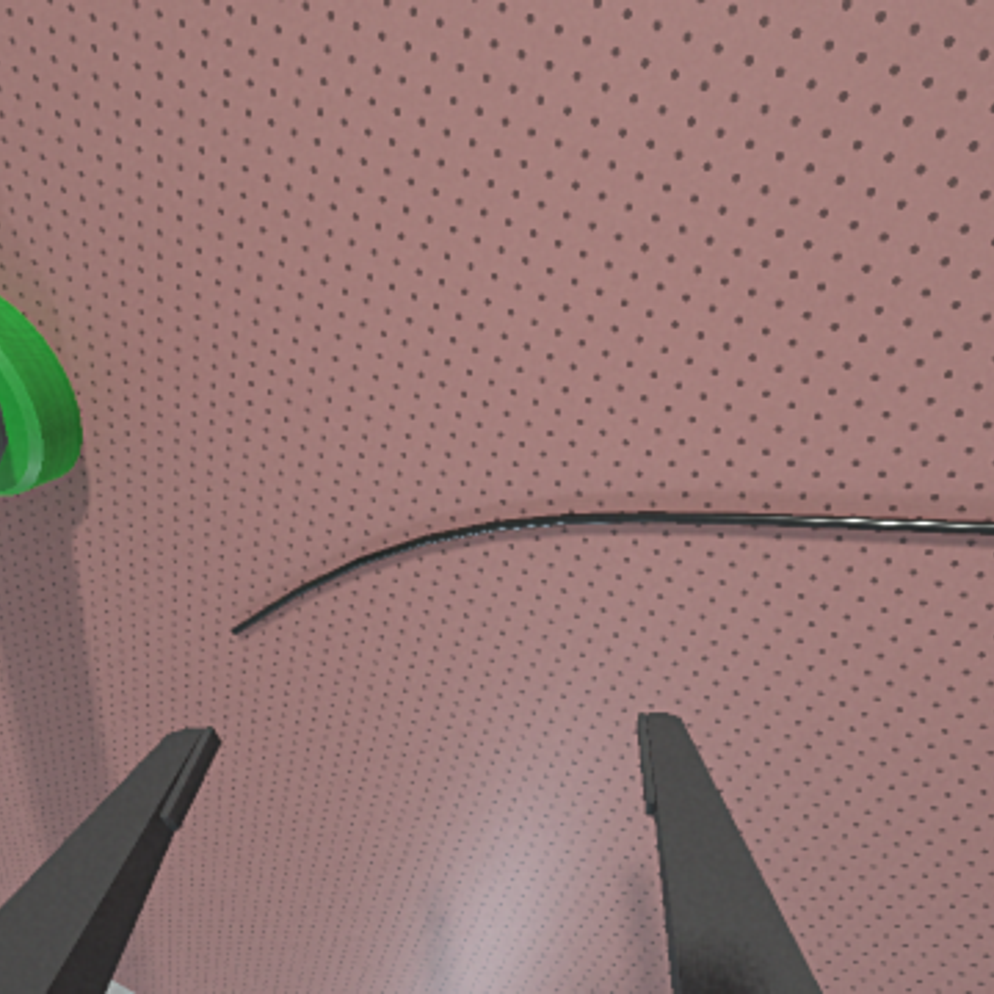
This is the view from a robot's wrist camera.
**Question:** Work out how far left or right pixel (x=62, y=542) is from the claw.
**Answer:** Left by 22.0 centimetres.

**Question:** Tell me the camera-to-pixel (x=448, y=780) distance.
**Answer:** 30.7 centimetres.

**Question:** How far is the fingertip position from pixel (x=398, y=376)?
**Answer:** 13.2 centimetres.

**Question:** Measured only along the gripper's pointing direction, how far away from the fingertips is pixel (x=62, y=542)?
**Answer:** 17.0 centimetres.

